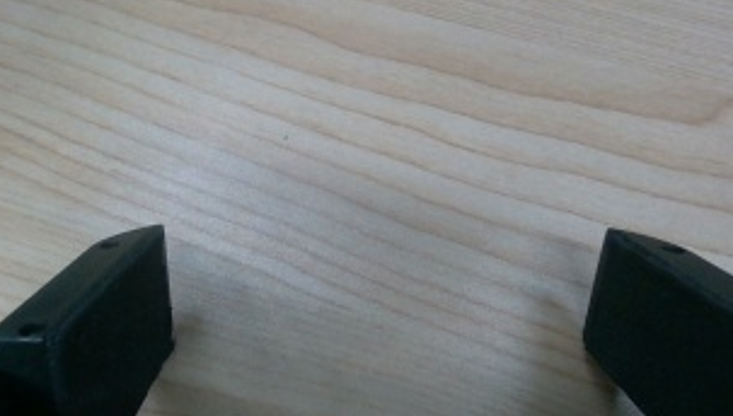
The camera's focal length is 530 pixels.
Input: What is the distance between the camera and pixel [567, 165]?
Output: About 12.4 cm
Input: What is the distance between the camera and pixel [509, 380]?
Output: About 9.8 cm
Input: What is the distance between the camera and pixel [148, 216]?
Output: About 11.1 cm
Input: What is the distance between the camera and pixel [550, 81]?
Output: About 13.7 cm
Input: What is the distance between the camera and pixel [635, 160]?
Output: About 12.6 cm
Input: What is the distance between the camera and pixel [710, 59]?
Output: About 14.4 cm
